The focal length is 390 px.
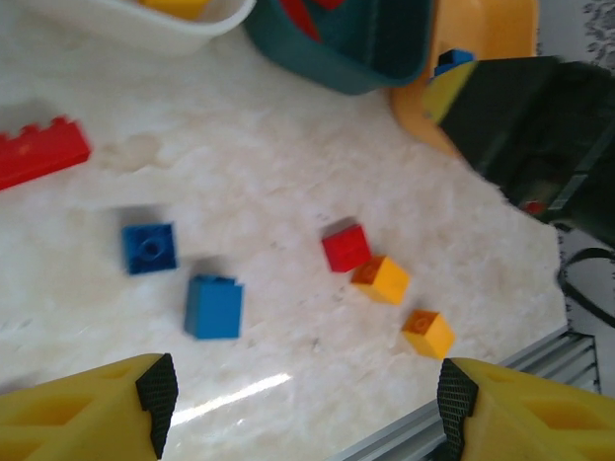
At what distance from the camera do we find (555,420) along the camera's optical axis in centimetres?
7.1

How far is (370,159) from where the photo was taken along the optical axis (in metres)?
0.390

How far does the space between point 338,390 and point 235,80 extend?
284 millimetres

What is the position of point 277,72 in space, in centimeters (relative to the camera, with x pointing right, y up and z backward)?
(-2.6, 13.7, -33.6)

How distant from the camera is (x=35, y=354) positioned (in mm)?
231

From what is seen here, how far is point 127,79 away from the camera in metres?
0.269

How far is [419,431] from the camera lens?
41.1cm

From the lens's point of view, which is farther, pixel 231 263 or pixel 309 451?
pixel 309 451

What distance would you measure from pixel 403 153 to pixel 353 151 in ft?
0.225

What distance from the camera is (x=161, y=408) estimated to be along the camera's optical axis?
0.283 ft

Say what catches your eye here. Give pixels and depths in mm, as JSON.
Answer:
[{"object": "long red brick", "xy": [35, 152], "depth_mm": 211}]

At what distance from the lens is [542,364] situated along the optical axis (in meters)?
0.556

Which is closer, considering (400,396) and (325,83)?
(325,83)

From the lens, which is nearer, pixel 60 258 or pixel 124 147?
pixel 60 258

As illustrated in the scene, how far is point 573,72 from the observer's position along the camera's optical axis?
16.9 centimetres

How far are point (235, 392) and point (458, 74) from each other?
0.870 ft

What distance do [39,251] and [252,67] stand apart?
0.685 feet

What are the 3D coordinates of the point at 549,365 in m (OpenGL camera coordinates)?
(0.354, -0.198, -0.564)
